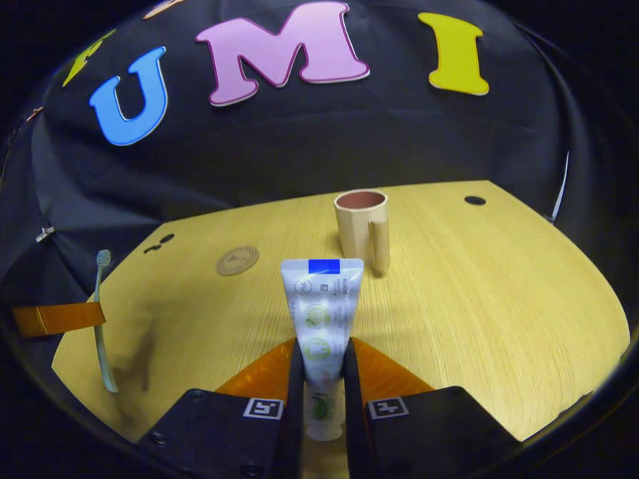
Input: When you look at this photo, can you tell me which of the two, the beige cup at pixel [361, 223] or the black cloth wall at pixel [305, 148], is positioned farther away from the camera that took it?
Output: The farther one is the black cloth wall.
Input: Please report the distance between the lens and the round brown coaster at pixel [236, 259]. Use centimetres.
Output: The depth is 43.3 centimetres.
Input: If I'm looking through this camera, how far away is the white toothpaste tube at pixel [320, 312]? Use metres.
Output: It's roughly 0.111 metres from the lens.
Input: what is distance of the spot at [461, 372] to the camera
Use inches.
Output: Around 6.3 inches.
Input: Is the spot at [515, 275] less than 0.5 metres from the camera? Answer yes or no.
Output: Yes
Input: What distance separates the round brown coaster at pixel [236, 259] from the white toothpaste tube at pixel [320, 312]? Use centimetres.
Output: Just about 36.2 centimetres.
